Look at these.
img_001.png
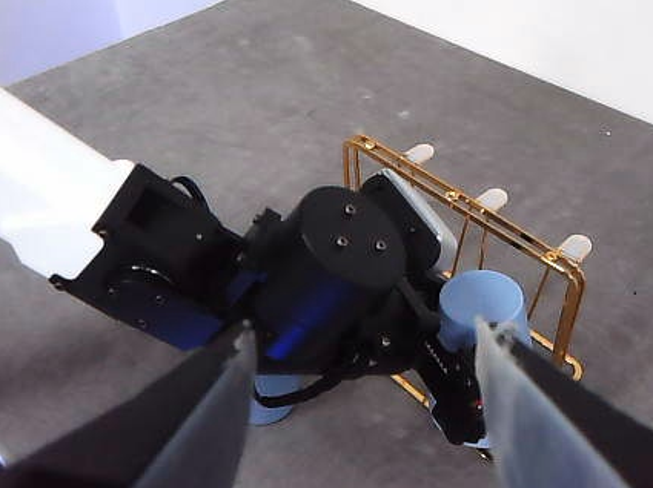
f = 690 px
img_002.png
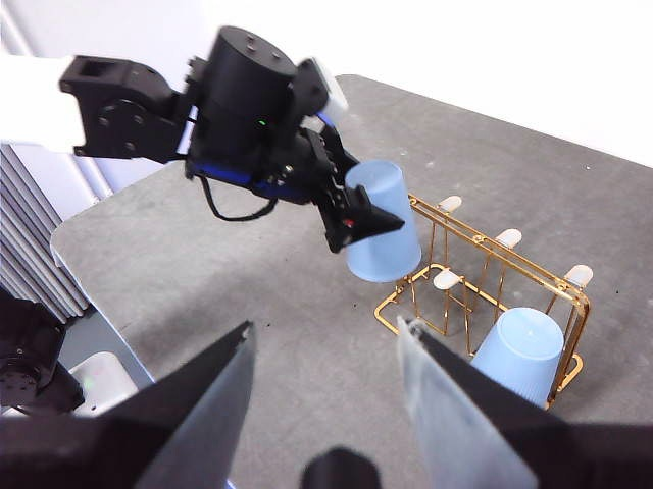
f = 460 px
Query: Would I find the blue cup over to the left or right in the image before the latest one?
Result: right
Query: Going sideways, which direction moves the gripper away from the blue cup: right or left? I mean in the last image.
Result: left
